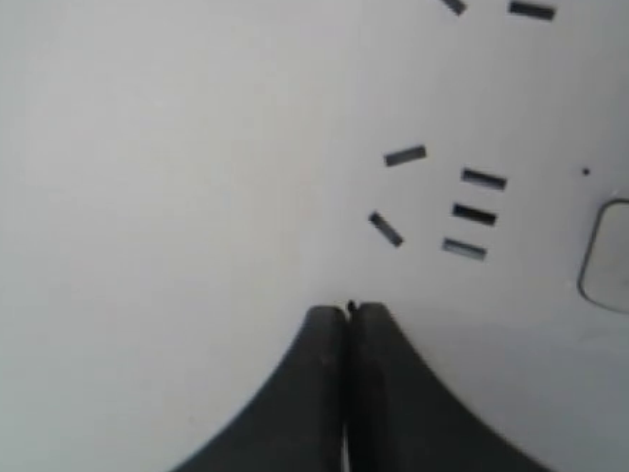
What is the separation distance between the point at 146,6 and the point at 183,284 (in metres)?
0.073

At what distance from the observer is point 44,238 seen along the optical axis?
19.9 cm

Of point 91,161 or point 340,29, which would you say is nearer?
point 340,29

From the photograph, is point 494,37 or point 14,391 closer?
point 494,37

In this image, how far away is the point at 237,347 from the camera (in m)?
0.185

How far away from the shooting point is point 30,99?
7.69 inches

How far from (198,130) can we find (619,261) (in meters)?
0.108

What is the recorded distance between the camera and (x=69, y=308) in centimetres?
19.9

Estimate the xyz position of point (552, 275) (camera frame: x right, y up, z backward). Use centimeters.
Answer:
(4.2, -0.7, -12.2)

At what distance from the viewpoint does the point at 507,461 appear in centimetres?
7.2

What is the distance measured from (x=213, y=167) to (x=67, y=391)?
0.251 ft

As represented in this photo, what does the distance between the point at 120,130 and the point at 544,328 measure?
0.397 feet

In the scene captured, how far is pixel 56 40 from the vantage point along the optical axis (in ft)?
0.627

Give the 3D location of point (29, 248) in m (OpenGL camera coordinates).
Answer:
(-0.079, -0.003, -0.201)

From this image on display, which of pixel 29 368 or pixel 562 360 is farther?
pixel 29 368

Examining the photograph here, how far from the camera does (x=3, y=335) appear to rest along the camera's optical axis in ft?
0.676

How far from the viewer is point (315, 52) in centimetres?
16.8

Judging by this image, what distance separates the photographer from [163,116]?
0.184 meters

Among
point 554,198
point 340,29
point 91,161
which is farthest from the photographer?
point 91,161

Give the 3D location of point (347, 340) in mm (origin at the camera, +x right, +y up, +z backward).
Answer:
(5, -15, -103)

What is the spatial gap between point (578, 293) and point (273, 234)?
0.266 ft

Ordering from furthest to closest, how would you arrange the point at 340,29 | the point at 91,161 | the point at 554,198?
the point at 91,161 → the point at 340,29 → the point at 554,198
